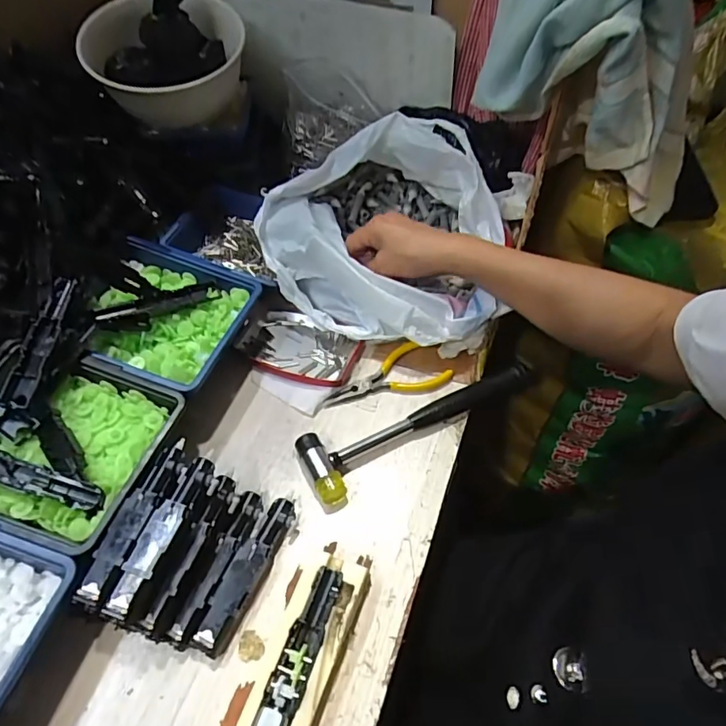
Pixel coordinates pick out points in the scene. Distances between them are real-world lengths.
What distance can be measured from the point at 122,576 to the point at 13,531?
0.284 ft

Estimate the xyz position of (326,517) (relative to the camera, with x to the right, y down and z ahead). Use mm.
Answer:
(-31, 129, 420)

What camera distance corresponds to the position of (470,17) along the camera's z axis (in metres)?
0.506

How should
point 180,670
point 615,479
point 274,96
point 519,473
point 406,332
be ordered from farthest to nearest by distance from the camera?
point 519,473, point 615,479, point 274,96, point 406,332, point 180,670

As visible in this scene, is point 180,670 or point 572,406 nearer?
point 180,670

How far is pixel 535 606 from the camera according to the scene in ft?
1.368

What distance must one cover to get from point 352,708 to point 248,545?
133 mm

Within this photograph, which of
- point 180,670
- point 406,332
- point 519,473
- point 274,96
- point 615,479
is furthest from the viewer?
point 519,473

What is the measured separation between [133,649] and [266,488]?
0.149 metres

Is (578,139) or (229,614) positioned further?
(578,139)

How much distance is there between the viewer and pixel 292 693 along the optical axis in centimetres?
32.6

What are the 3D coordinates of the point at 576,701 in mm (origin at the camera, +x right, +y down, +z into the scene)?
(110, 174, 257)

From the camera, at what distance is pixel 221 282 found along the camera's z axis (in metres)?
0.518

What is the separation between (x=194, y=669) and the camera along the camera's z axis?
35.4 centimetres

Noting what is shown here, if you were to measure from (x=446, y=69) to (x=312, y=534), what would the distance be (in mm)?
496

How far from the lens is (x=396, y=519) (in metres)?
0.419

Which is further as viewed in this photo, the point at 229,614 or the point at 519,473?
the point at 519,473

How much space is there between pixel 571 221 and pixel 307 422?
324 millimetres

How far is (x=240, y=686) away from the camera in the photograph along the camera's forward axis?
1.138ft

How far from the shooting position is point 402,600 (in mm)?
381

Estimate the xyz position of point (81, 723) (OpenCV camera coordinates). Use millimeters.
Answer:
(-191, 244, 338)

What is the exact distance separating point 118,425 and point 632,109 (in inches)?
19.33

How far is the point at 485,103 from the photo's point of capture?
464 millimetres
